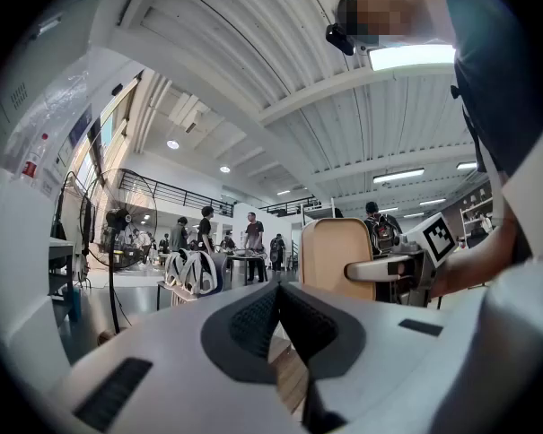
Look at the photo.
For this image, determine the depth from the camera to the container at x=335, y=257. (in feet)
~0.6 ft
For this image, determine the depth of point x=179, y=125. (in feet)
~12.8 ft
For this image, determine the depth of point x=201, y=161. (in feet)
~19.2 ft
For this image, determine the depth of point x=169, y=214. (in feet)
~16.0 ft
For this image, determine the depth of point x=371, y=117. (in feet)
~4.8 ft
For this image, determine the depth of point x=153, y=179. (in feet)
~14.4 ft
